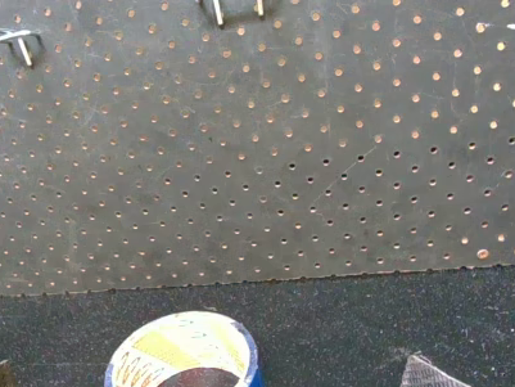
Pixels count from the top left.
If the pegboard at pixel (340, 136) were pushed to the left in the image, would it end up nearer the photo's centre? Yes.
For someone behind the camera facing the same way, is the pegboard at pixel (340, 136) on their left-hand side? No.
